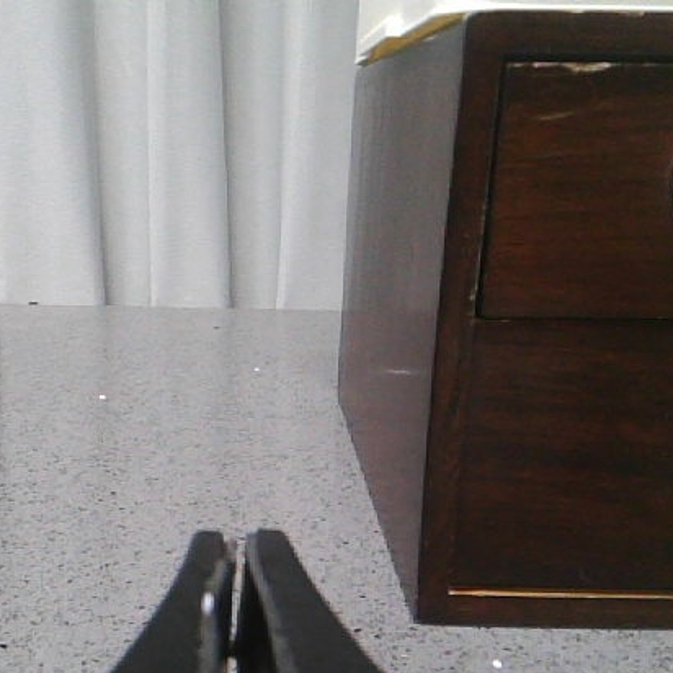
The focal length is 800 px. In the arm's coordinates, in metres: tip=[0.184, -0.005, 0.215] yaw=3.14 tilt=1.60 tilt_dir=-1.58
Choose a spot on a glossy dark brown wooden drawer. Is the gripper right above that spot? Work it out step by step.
Glossy dark brown wooden drawer: at (605, 188)
Spot straight below the gripper: below the picture
Gap right in the picture ≈ 0.117 m
Gap up in the picture ≈ 0.155 m
Picture right, in the arm's axes = (cos(yaw), sin(yaw)) = (cos(3.14), sin(3.14)) = (-1.000, 0.002)
Picture up, in the arm's axes = (-sin(yaw), cos(yaw)) = (-0.002, -1.000)
Move = gap right × picture right + gap up × picture up = 0.117 × (-1.000, 0.002) + 0.155 × (-0.002, -1.000) = (-0.117, -0.155) m
Goal = tip + move = (0.184, -0.005) + (-0.117, -0.155) = (0.067, -0.160) m
Length of the move = √((-0.117)² + (-0.155)²) = 0.194 m
Lined up (within 0.02 m)? 0.194 ≥ 0.02, so no
